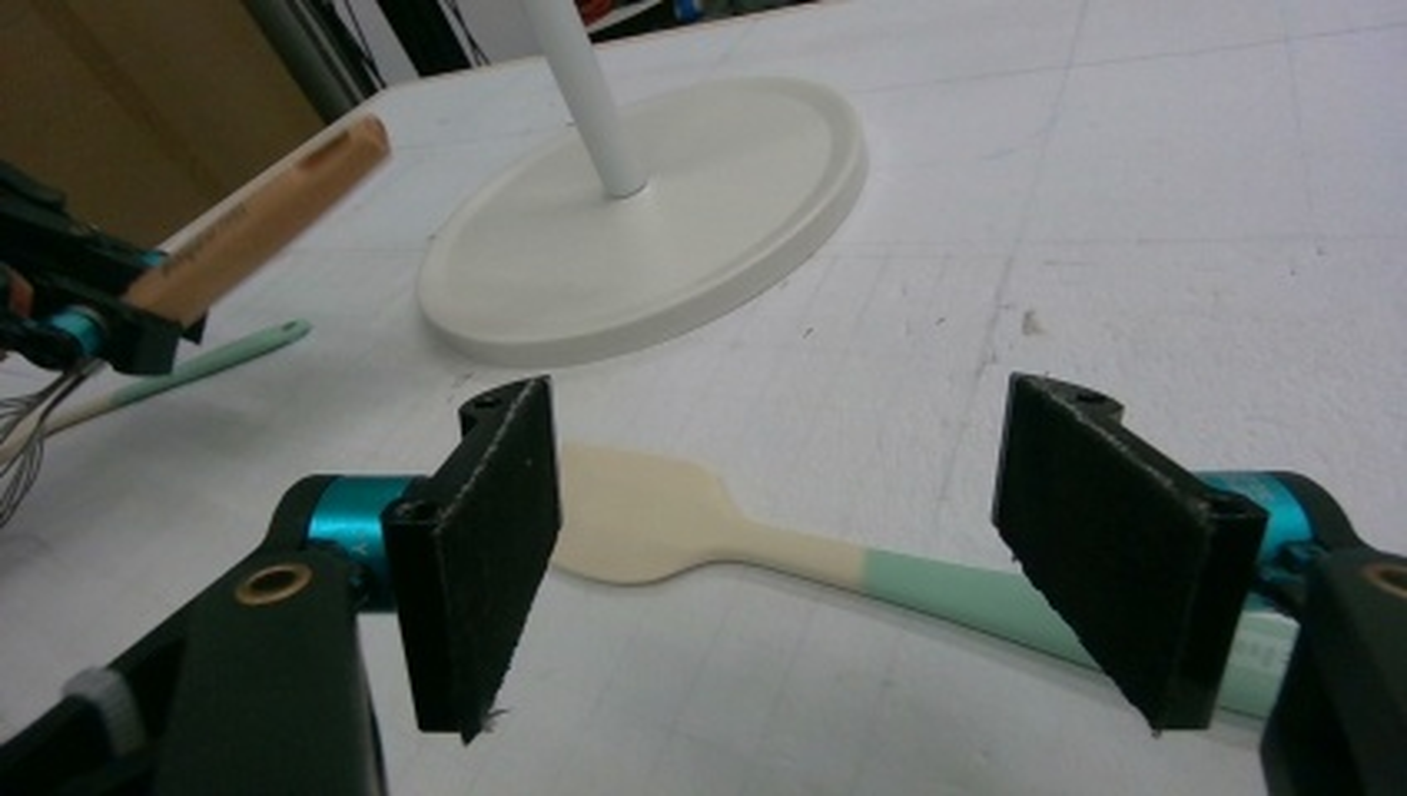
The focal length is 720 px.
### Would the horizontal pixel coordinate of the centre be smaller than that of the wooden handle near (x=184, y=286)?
no

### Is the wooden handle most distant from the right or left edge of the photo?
right

